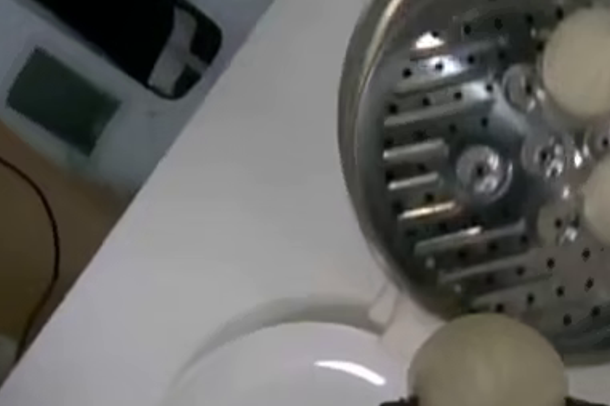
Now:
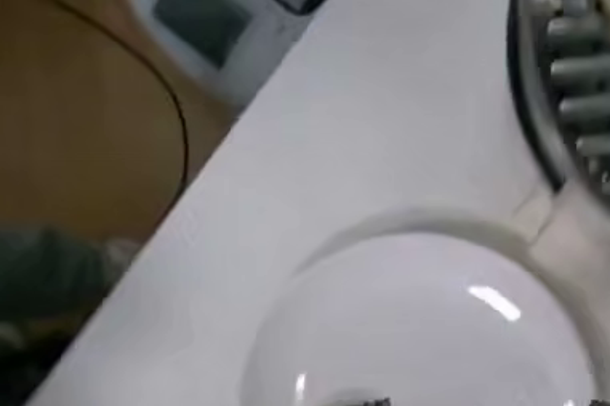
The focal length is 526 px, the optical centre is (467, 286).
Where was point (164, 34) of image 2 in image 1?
[20, 124]
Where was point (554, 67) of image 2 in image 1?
[390, 186]
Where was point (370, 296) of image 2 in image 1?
[256, 383]
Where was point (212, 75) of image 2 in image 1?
[80, 161]
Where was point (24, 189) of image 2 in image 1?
out of view
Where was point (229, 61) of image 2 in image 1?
[99, 146]
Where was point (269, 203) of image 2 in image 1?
[148, 307]
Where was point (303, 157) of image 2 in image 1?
[179, 260]
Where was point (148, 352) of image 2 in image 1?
out of view
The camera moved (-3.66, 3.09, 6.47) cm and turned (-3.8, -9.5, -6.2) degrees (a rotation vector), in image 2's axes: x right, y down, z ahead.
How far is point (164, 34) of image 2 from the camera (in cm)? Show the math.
In image 1: (20, 124)
Lens distortion: small
With the camera's turn undone = (20, 124) rotated by (3.8, 9.5, 6.2) degrees = (163, 66)
Parallax in y = 66 − 34 = 32 px
Pixels from centre = 66 − 286 = -220 px
Depth = (focal length × move down − pixels from centre × move ahead) ÷ parallax = (526 × 3.09 − (-220) × 6.47) ÷ 32 = (1625.34 − (-1423.4)) ÷ 32 = 3048.74 ÷ 32 = 95.3 cm
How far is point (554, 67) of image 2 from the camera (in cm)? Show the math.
In image 1: (390, 186)
Lens distortion: small
With the camera's turn undone = (390, 186) rotated by (3.8, 9.5, 6.2) degrees = (490, 147)
Parallax in y = 147 − 67 = 80 px
Pixels from centre = 147 − 286 = -139 px
Depth = (focal length × move down − pixels from centre × move ahead) ÷ parallax = (526 × 3.09 − (-139) × 6.47) ÷ 80 = (1625.34 − (-899.33)) ÷ 80 = 2524.67 ÷ 80 = 31.6 cm
